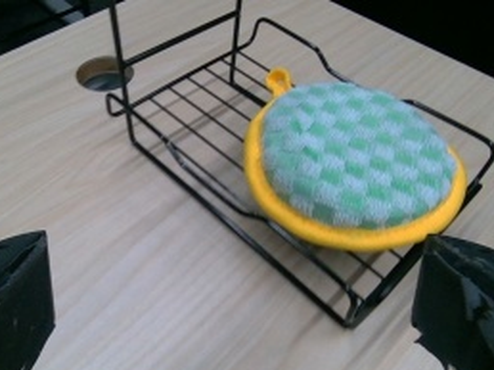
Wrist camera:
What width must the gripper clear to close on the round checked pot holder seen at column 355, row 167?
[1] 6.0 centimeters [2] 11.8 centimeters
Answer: 2
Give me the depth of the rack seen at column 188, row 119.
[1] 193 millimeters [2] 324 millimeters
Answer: 2
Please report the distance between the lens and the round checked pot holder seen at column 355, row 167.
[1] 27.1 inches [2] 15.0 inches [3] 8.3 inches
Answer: 3
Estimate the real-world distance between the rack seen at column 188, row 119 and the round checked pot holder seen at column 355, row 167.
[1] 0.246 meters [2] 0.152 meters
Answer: 2
